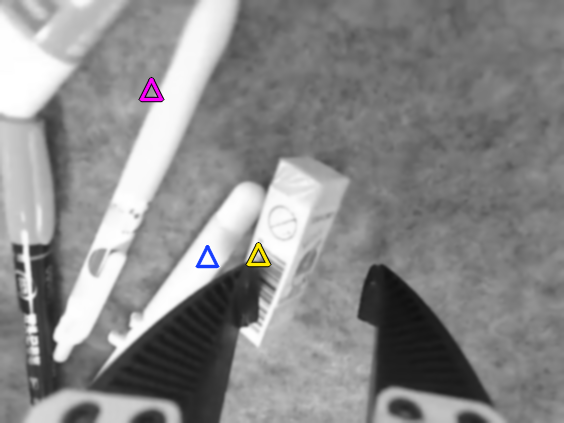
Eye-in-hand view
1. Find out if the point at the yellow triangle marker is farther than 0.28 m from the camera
No
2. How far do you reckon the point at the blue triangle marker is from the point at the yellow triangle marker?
Around 0.02 m
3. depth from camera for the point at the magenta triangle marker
Around 0.11 m
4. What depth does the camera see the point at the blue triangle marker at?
Around 0.13 m
